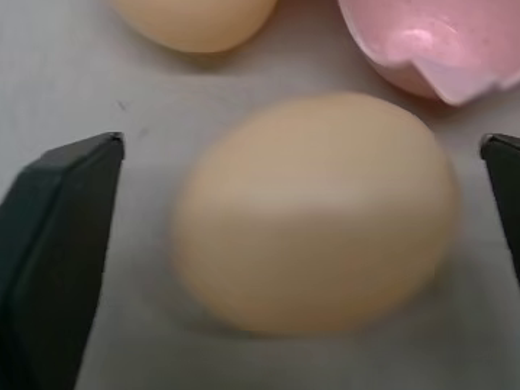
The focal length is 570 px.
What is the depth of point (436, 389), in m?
0.10
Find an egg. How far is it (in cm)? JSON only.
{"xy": [315, 219], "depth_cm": 8.6}
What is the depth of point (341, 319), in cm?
9.2
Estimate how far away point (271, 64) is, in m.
0.14
